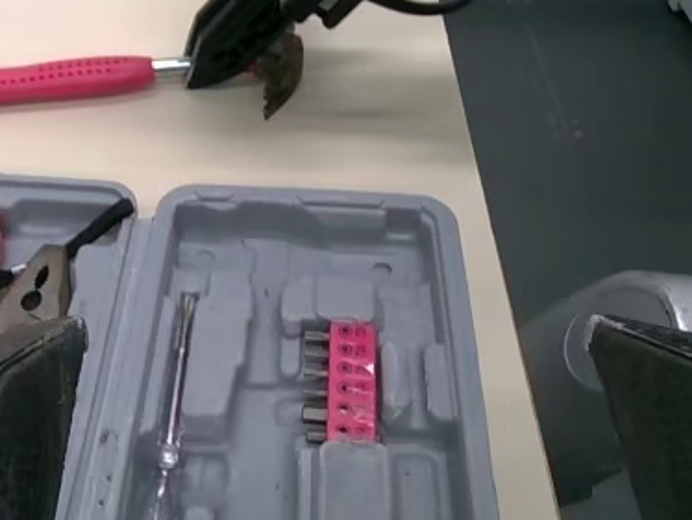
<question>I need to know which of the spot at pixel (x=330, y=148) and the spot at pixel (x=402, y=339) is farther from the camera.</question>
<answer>the spot at pixel (x=330, y=148)</answer>
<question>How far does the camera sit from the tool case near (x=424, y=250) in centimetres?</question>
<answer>28.9 centimeters</answer>
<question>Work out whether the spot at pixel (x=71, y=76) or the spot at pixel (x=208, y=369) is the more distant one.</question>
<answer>the spot at pixel (x=71, y=76)</answer>
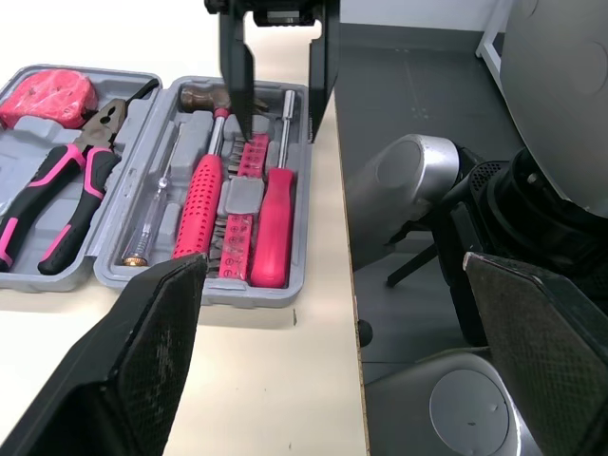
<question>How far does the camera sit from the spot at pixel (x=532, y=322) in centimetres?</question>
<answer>7.3 centimeters</answer>
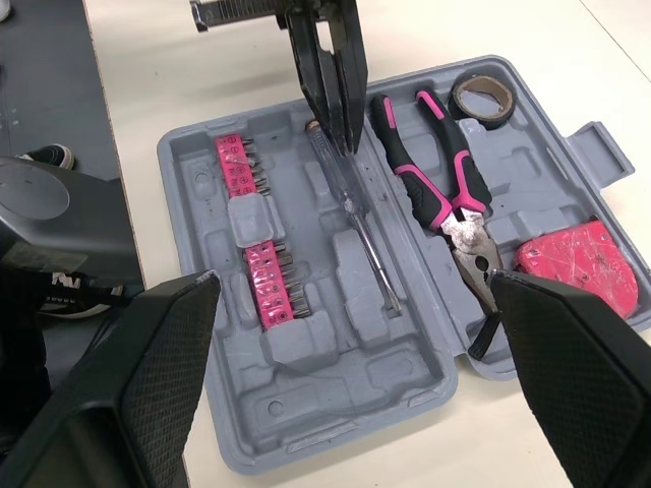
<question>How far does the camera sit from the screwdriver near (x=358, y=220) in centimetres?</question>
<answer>22.9 centimeters</answer>
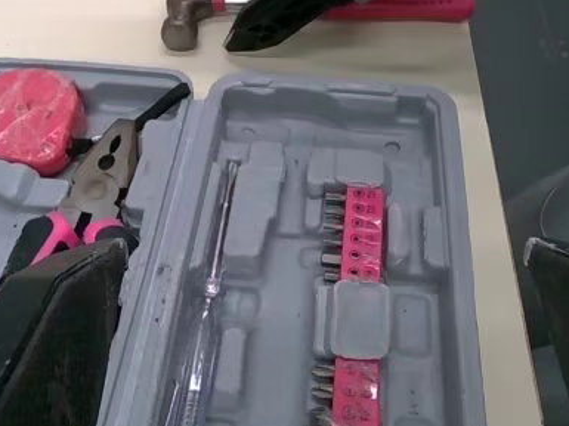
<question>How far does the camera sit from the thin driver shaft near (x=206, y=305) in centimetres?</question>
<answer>22.3 centimeters</answer>
